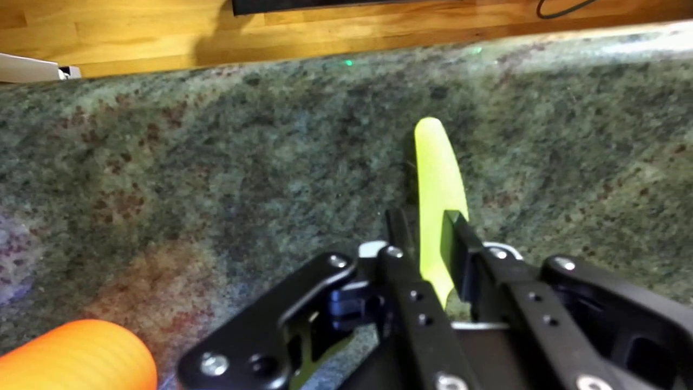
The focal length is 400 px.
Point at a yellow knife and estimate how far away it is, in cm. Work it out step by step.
Pixel: (439, 183)
Opposite edges: (418, 213), (467, 211)
Size in pixels = √((467 − 418)² + (213 − 211)²) = 49 px
Real size ≈ 2.1 cm
Distance = focal length × real size / size in pixels = 400 × 2.1 / 49 = 17.1 cm
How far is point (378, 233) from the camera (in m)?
0.182
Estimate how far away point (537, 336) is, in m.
0.082
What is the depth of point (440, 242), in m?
0.172
